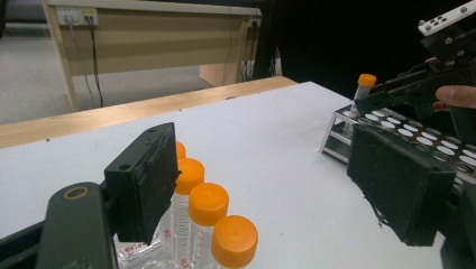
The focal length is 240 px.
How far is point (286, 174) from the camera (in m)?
0.335
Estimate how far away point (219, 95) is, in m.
0.570
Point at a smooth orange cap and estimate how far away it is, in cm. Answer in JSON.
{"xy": [235, 232], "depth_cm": 11.0}
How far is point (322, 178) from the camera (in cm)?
33.7
